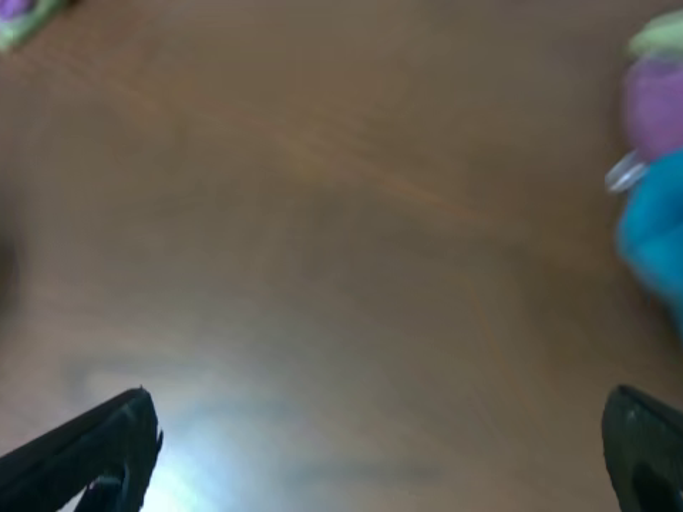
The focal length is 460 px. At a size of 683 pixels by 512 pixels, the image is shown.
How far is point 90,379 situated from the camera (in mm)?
371

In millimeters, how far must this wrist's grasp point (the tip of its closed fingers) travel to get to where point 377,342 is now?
264

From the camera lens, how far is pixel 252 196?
15.92 inches

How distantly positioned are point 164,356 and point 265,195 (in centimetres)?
15.3

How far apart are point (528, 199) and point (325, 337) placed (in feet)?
0.67

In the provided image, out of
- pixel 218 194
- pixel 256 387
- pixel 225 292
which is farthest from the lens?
pixel 218 194

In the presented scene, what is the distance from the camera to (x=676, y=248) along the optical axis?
1.028 feet

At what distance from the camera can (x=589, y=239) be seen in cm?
36.2

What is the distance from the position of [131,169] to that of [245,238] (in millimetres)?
128

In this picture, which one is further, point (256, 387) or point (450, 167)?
point (450, 167)

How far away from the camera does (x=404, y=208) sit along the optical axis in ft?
1.27

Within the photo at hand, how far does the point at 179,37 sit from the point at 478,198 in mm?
334

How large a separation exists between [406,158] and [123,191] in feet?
0.82

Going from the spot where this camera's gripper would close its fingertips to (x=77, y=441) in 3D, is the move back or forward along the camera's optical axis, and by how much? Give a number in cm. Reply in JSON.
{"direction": "back", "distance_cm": 2.2}

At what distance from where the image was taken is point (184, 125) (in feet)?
1.42

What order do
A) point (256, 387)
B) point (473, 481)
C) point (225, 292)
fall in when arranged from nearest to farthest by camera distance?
point (473, 481), point (256, 387), point (225, 292)

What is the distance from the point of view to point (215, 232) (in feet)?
1.31

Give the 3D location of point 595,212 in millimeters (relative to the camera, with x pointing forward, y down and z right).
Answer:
(368, -36, 211)

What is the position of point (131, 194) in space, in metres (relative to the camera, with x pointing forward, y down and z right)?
(0.418, -0.055, -0.184)

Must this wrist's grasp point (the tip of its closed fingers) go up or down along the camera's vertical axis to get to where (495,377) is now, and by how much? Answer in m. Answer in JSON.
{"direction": "down", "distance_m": 0.057}

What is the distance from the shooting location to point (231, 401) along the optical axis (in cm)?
35.4

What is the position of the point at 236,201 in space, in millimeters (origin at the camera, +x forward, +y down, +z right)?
(405, -47, -89)

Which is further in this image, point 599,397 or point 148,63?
point 148,63

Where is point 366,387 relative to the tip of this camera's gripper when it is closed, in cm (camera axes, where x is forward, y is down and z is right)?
(25.2, 6.4, 1.3)

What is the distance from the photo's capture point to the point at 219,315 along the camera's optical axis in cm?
37.6

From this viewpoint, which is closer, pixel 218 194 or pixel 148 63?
pixel 218 194

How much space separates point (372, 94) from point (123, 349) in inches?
11.95
